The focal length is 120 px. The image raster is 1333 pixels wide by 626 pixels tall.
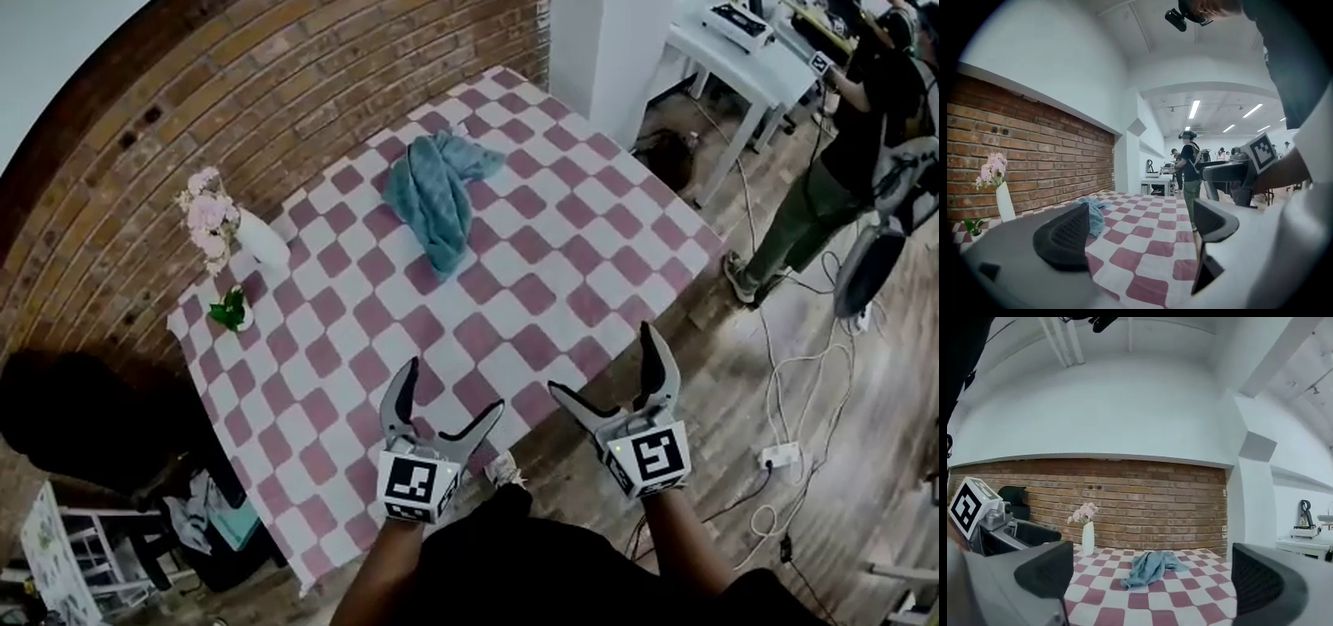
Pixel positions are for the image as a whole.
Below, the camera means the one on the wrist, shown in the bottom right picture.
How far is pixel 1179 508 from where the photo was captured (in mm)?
854

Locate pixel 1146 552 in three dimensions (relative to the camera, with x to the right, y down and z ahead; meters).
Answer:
(0.041, 0.555, 0.713)

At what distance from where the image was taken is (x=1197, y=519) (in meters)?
0.825

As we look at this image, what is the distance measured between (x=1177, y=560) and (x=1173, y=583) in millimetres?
219

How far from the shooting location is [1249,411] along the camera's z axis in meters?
0.747

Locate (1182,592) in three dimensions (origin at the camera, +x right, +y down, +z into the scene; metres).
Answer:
(0.141, 0.418, 0.280)

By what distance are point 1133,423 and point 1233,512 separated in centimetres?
107.3

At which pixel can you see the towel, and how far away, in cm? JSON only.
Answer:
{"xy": [1150, 569], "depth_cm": 41.0}

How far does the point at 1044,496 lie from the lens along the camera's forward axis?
2.908 feet

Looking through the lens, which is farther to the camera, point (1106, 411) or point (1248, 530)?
point (1106, 411)

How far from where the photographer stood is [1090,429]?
0.914m

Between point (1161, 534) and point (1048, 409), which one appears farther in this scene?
point (1048, 409)

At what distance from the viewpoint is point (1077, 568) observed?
420mm

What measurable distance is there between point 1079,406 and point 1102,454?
0.568 meters

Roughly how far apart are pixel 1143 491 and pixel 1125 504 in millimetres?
172

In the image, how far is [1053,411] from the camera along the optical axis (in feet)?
3.282

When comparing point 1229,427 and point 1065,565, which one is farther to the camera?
point 1229,427

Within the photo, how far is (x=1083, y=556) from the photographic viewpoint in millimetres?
561
